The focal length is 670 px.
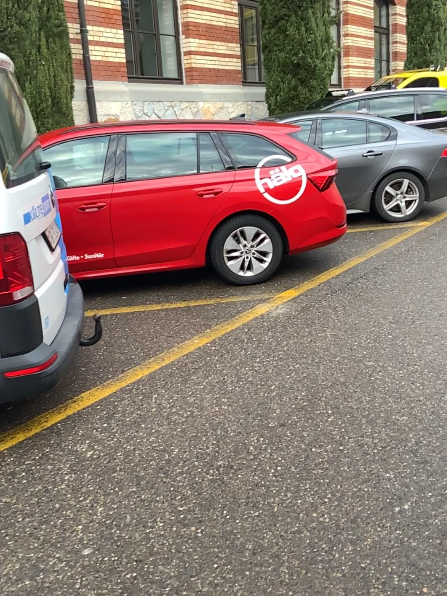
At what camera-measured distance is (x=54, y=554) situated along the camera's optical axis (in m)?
2.48

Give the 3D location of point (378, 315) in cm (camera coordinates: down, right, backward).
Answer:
(13, 113, -484)

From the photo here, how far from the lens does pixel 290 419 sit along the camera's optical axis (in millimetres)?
3361

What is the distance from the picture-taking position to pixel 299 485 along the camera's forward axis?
9.12ft

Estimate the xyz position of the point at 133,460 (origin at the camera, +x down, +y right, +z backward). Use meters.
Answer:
(0.74, -0.41, -3.08)

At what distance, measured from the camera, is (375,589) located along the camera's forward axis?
218cm

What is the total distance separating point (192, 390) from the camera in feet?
12.4

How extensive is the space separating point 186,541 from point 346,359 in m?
1.90

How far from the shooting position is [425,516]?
8.26 feet

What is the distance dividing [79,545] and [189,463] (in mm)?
648

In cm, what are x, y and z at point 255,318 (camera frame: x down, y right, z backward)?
(15, 24, -492)

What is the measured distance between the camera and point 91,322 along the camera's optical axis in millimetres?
5021

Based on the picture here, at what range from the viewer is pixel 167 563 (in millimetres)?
2375

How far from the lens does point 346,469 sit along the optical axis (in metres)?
2.86
